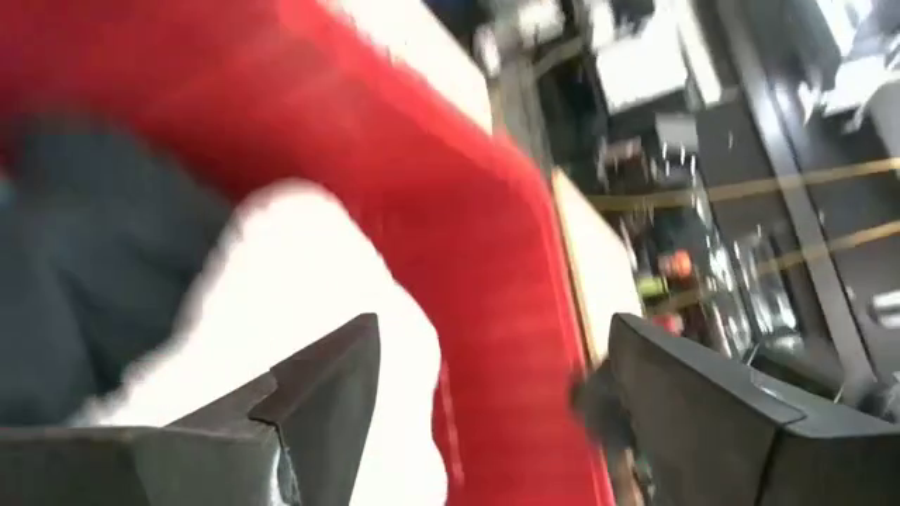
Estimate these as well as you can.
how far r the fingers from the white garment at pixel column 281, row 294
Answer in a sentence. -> The gap from the gripper tips to the white garment at pixel column 281, row 294 is around 140 mm.
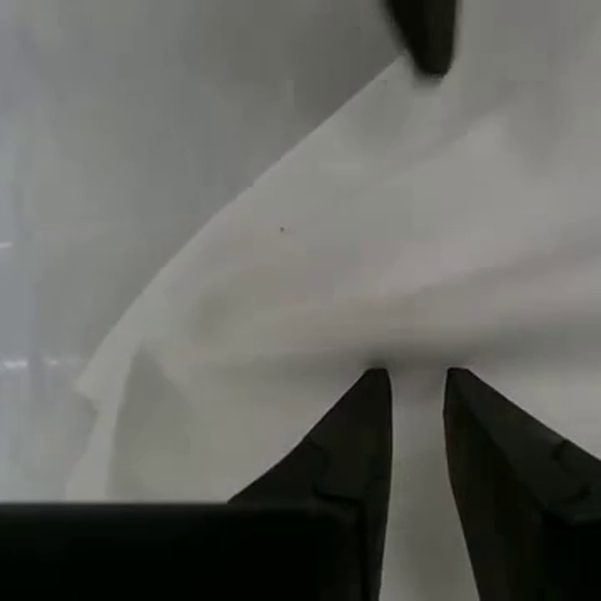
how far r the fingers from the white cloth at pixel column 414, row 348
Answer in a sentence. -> The gap from the gripper tips to the white cloth at pixel column 414, row 348 is around 26 mm.
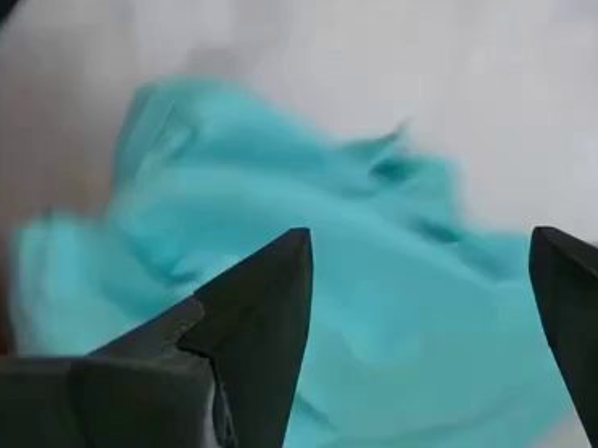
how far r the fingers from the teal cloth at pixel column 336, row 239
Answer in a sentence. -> The gap from the gripper tips to the teal cloth at pixel column 336, row 239 is around 155 mm.
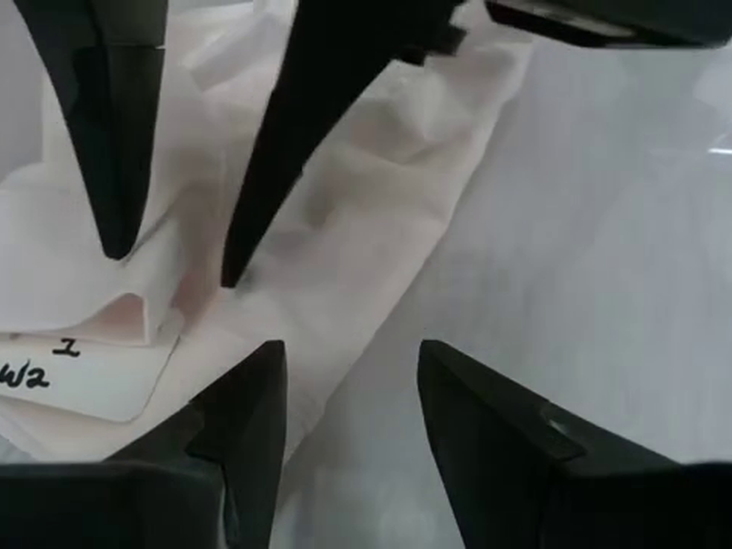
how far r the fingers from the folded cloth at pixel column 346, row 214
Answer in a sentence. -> The gap from the gripper tips to the folded cloth at pixel column 346, row 214 is around 58 mm.
